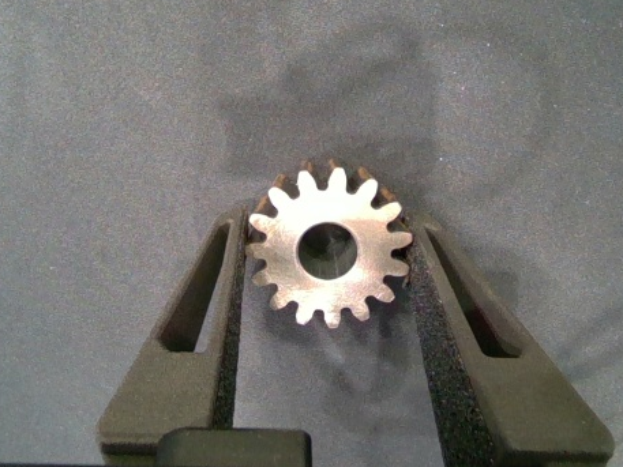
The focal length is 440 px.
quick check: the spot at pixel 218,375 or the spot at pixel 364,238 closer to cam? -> The spot at pixel 218,375.
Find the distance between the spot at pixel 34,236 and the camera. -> Roughly 13.6cm.
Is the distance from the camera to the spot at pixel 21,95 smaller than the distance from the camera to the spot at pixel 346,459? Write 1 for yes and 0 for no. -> 1
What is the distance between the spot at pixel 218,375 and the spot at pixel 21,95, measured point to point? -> Roughly 10.8cm.
